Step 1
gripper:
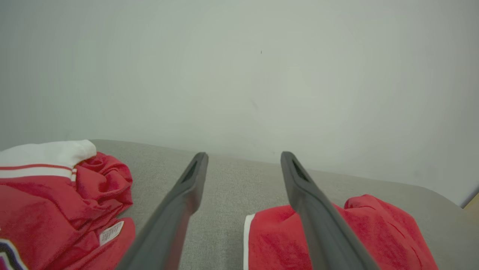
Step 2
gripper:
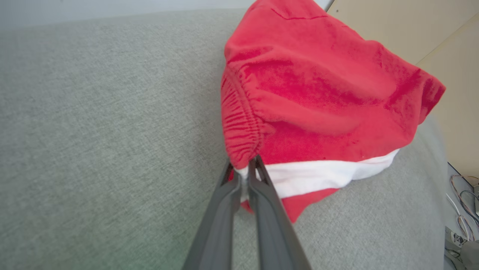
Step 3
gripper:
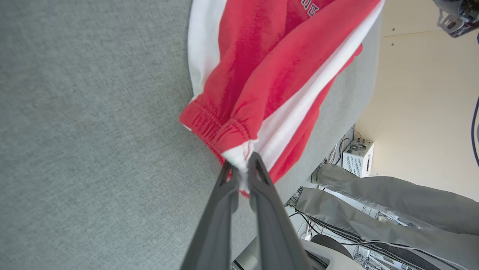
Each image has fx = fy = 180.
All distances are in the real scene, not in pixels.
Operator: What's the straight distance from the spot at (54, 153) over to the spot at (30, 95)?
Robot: 3.6 cm
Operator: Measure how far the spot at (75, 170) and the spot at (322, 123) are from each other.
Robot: 31.9 cm
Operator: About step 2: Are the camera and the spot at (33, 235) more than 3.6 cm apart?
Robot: yep
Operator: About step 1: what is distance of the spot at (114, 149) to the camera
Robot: 35.0 cm
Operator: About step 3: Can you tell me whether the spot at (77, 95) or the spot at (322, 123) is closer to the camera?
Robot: the spot at (77, 95)
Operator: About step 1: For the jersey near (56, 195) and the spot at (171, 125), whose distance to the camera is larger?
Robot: the spot at (171, 125)
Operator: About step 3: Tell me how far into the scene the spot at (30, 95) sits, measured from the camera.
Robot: 9.9 cm
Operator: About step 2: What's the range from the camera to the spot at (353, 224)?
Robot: 13.9 cm
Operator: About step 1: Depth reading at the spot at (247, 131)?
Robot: 64.3 cm
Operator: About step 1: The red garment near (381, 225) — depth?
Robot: 16.5 cm
